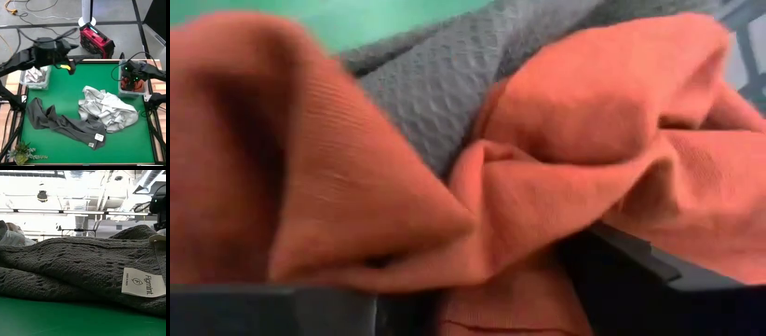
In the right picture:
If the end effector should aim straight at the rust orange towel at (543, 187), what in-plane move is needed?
right 0.005 m, then up 0.030 m

